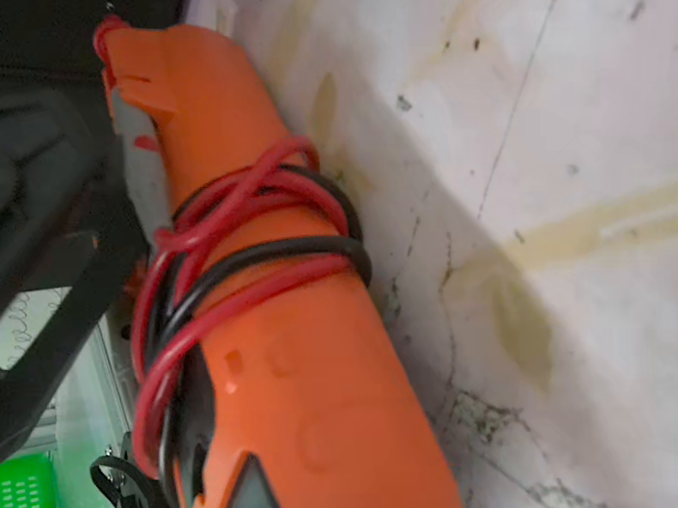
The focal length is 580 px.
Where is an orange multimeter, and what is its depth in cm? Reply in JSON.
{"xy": [287, 444], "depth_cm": 9.6}
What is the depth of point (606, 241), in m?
0.09
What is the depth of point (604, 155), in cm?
9.0
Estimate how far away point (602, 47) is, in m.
0.09
